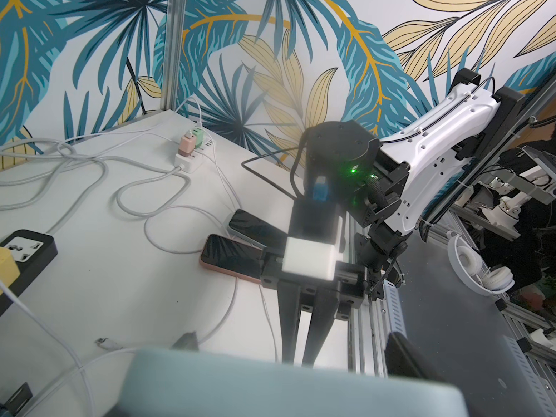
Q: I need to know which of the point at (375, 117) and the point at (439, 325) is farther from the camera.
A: the point at (375, 117)
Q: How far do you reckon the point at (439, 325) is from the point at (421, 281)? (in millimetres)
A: 124 mm
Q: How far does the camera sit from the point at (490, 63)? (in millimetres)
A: 608 mm
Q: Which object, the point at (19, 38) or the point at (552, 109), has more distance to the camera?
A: the point at (552, 109)
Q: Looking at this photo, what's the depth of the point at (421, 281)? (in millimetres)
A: 673 mm
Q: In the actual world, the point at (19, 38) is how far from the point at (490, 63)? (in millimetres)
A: 1030 mm
